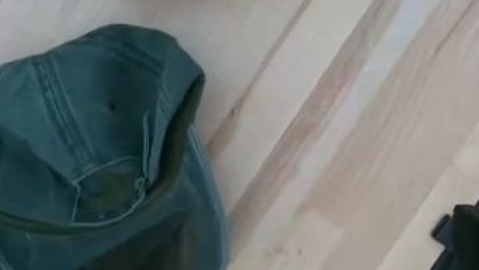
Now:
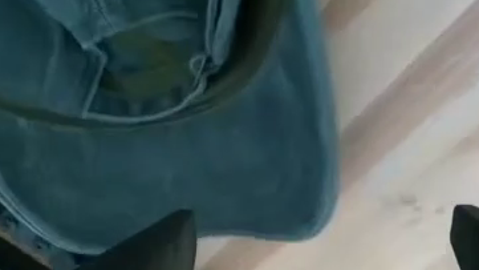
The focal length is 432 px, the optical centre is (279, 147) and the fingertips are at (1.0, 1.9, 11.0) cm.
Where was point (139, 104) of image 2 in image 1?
[104, 214]
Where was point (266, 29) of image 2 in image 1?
[176, 159]
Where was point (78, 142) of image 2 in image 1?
[62, 245]
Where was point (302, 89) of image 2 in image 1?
[200, 188]
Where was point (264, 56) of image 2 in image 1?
[178, 173]
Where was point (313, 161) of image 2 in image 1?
[213, 229]
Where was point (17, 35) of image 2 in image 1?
[29, 182]
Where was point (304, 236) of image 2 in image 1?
out of view
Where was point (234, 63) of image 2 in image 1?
[160, 180]
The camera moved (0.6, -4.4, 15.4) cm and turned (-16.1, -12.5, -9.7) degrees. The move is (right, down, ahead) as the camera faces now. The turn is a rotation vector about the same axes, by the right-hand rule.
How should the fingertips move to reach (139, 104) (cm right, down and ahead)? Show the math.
In image 1: (104, 214)
Lens distortion: small
With the camera's turn undone = (104, 214) rotated by (16.1, 12.5, 9.7) degrees = (208, 70)
Shift in x = 208 − 139 = 69 px
Pixels from centre = 208 − 279 = -71 px
Depth = (focal length × move right − pixels from centre × move ahead) ÷ shift = (432 × 0.6 − (-71) × 15.4) ÷ 69 = (259.2 − (-1093.4)) ÷ 69 = 1352.6 ÷ 69 = 19.6 cm
Right of the camera = (x − centre x) × depth ÷ focal length = (139 − 279) × 19.6 ÷ 432 = -6.4 cm
Down from the camera = (y − centre y) × depth ÷ focal length = (104 − 147) × 19.6 ÷ 432 = -2.0 cm
Offset = (right, down, depth) − fingertips = (-6.4, -2.0, 19.6) − (1.0, 1.9, 11.0) = (-7.4, -3.9, 8.6) cm
Would closing now pinch that exact spot? no
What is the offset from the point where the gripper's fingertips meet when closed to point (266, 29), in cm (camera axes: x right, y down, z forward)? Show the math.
In image 1: (176, 159)
Lens distortion: small
With the camera's turn undone = (176, 159) rotated by (16.1, 12.5, 9.7) degrees = (280, 27)
Shift in x = 280 − 266 = 14 px
Pixels from centre = 280 − 279 = 1 px
Depth = (focal length × move right − pixels from centre × move ahead) ÷ shift = (432 × 0.6 − 1 × 15.4) ÷ 14 = (259.2 − 15.4) ÷ 14 = 243.8 ÷ 14 = 17.4 cm
Right of the camera = (x − centre x) × depth ÷ focal length = (266 − 279) × 17.4 ÷ 432 = -0.5 cm
Down from the camera = (y − centre y) × depth ÷ focal length = (29 − 147) × 17.4 ÷ 432 = -4.8 cm
Offset = (right, down, depth) − fingertips = (-0.5, -4.8, 17.4) − (1.0, 1.9, 11.0) = (-1.5, -6.7, 6.4) cm
Would closing now pinch that exact spot? no
